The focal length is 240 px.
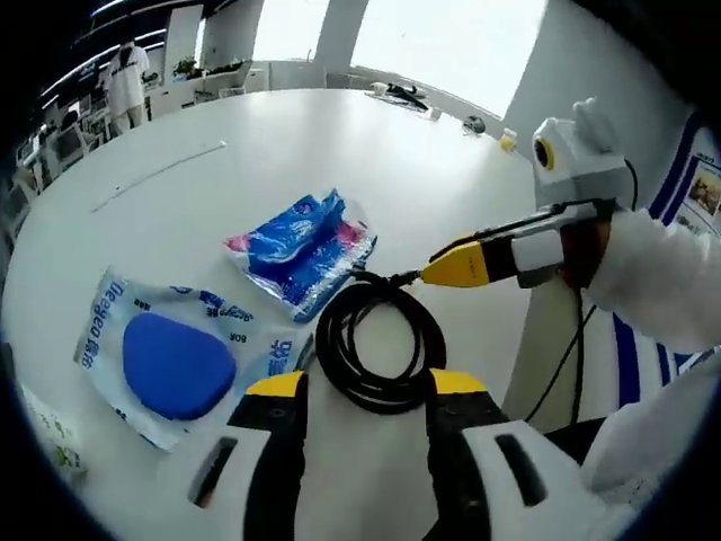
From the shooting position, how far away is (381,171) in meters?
0.388

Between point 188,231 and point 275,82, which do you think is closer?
point 188,231

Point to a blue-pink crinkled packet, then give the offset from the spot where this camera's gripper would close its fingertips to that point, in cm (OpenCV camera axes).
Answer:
(302, 248), offset (-5.4, -6.8, 8.1)

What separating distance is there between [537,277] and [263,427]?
0.569 feet

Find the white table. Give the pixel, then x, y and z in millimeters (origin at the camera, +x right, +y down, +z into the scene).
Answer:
(338, 147), at (-56, -242, 429)

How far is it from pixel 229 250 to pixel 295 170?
20.0 centimetres

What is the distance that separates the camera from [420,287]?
0.774 ft

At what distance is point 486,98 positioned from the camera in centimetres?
152.0

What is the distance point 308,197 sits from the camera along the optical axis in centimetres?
27.2

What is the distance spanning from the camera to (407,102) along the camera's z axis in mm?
1159

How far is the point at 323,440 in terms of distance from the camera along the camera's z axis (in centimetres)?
12.8

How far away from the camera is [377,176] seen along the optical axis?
37.4 cm

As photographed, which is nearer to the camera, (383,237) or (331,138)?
(383,237)

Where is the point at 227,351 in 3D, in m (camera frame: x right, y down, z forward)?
(-0.099, 0.059, 0.140)

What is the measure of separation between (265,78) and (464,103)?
2813 mm

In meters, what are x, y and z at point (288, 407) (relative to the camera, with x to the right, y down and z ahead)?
(-0.030, 0.054, 0.077)

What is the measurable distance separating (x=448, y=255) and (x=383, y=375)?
0.334ft

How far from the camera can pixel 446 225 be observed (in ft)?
1.059

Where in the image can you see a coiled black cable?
(377, 344)

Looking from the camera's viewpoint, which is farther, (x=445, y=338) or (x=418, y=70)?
(x=418, y=70)
